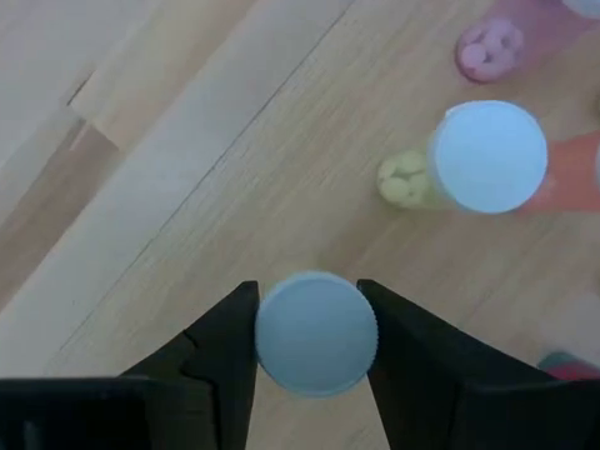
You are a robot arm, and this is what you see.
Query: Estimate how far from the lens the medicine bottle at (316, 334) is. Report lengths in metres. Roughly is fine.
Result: 0.09 m
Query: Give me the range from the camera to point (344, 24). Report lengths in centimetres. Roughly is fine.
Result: 17 cm
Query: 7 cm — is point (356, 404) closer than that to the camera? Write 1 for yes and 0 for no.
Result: 0
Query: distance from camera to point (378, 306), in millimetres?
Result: 90 mm
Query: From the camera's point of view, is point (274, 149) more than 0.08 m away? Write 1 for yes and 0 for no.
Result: 1
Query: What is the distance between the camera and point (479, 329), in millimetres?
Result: 167 mm
